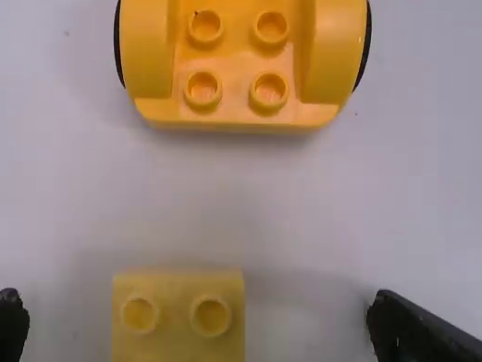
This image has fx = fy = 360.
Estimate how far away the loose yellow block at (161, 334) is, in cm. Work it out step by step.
Actual span ≈ 3.1 cm
Edges: (112, 334), (244, 334)
Apparent span = 244 − 112 = 132 px
Distance = focal length × actual span ÷ apparent span = 360 × 3.1 ÷ 132 = 8.5 cm
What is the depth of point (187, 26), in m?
0.09
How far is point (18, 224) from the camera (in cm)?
11.0
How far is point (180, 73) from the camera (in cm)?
9.0
